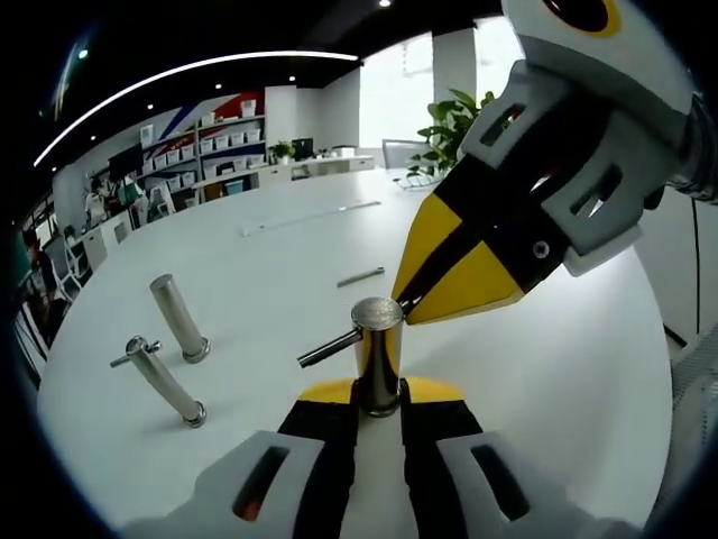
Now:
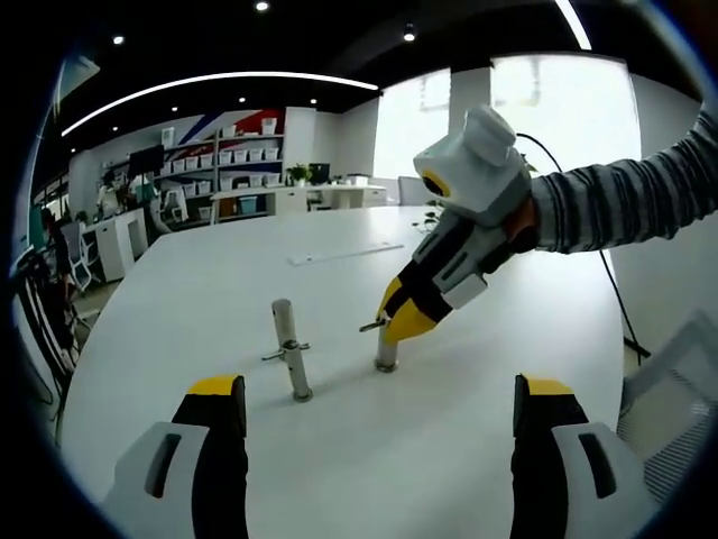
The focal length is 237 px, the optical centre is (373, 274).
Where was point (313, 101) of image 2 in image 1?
[292, 78]
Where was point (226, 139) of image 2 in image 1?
[205, 128]
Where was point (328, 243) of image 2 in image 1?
[291, 208]
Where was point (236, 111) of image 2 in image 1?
[213, 99]
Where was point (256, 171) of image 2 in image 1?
[239, 155]
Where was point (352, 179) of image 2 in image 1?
[338, 151]
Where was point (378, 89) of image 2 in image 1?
[358, 59]
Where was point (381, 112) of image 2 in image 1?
[363, 83]
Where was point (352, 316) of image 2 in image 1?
[289, 291]
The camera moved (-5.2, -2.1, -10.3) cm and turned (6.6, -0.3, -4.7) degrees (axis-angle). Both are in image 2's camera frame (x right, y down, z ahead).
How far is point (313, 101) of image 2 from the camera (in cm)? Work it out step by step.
Match in image 1: (292, 78)
Lens distortion: too large to triangulate
Depth by eye ≈ 447.9 cm
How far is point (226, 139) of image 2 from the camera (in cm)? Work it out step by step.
Match in image 1: (205, 128)
Lens distortion: too large to triangulate
Depth by eye ≈ 364.1 cm
